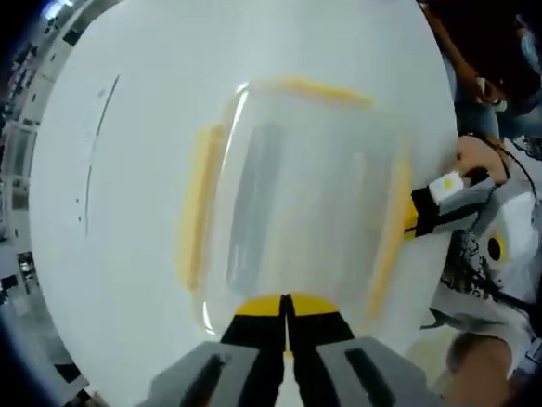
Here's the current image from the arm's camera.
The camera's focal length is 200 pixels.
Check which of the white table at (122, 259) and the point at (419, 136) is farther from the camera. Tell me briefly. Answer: the white table at (122, 259)
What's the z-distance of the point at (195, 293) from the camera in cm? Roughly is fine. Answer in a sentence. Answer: That's 22 centimetres.
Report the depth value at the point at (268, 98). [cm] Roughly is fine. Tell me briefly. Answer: 20 centimetres.
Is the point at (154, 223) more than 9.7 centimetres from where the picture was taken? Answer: Yes.
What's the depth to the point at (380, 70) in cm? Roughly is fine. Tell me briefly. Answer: 19 centimetres or so.
